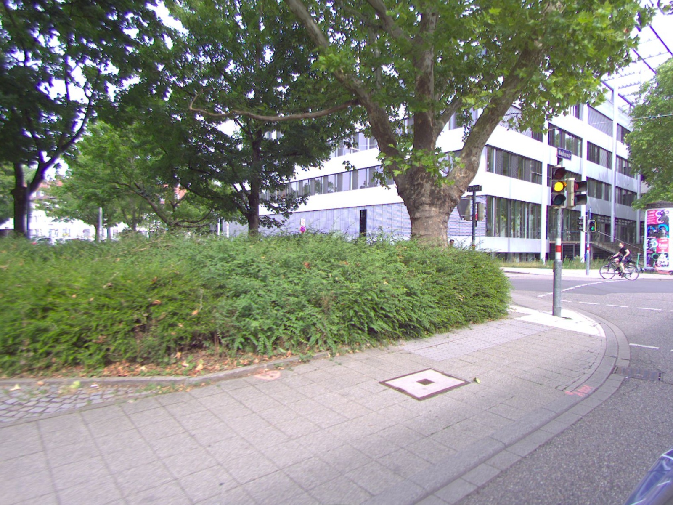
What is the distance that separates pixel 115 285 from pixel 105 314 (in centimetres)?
47

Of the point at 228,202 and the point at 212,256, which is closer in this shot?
the point at 212,256

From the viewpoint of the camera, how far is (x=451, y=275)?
707cm

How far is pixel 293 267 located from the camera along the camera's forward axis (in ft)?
20.9

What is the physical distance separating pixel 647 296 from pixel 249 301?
12.5m

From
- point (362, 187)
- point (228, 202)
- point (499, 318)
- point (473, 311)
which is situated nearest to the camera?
point (473, 311)

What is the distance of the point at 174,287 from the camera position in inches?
199

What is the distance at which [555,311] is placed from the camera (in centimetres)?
935

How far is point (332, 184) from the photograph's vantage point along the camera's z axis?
49000mm

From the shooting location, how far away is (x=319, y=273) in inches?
253

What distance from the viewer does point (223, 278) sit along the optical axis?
5.51m

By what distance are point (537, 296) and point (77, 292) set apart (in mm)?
11806

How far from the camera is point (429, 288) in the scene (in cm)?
658

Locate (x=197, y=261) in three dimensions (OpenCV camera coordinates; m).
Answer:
(-2.00, 0.12, 6.06)

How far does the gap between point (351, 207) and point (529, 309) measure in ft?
115

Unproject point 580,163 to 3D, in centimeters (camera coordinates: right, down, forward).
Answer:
(2517, -878, 4272)

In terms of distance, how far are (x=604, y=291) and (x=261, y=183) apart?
13.8 m

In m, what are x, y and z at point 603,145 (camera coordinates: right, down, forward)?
(30.47, -11.77, 47.27)

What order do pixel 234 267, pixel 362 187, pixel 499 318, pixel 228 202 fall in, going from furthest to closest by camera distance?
pixel 362 187, pixel 228 202, pixel 499 318, pixel 234 267

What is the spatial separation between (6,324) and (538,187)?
3938 cm

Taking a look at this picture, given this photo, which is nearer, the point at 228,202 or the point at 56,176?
the point at 228,202

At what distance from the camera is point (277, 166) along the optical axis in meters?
21.3

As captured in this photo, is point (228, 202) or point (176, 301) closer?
point (176, 301)
